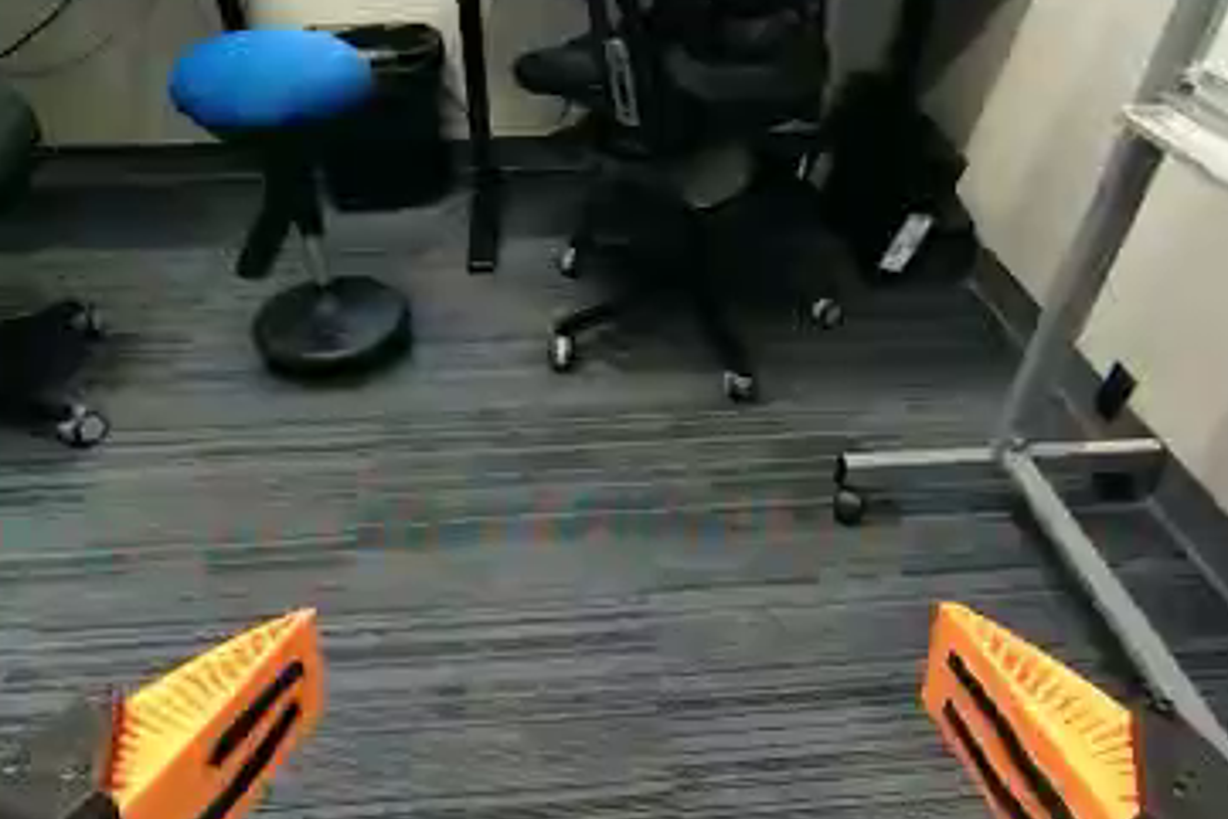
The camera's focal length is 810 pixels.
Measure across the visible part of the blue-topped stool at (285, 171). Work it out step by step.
Actual span ~ 61.0 cm
Edges: (263, 30), (318, 376)
Span in pixels = sqrt((318 - 263)**2 + (376 - 30)**2) = 350 px
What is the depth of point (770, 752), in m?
1.060
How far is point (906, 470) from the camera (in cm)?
136.5
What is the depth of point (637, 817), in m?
0.995
